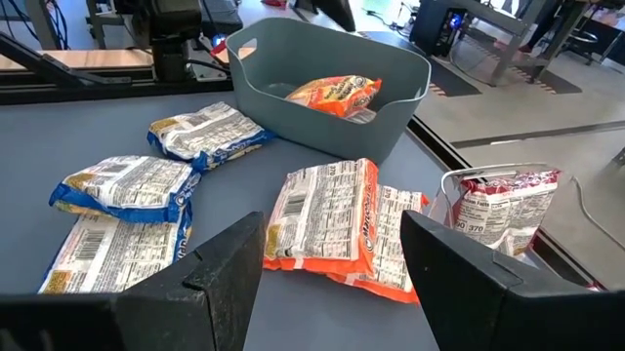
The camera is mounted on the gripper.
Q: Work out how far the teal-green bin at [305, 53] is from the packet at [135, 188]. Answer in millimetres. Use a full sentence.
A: The straight-line distance between the teal-green bin at [305, 53] and the packet at [135, 188] is 380 millimetres.
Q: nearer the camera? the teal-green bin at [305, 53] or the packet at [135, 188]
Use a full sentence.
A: Between the teal-green bin at [305, 53] and the packet at [135, 188], the lens is nearest to the packet.
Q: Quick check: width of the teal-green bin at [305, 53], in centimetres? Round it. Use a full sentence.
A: To fit around the teal-green bin at [305, 53], the fingers should spread 24 centimetres.
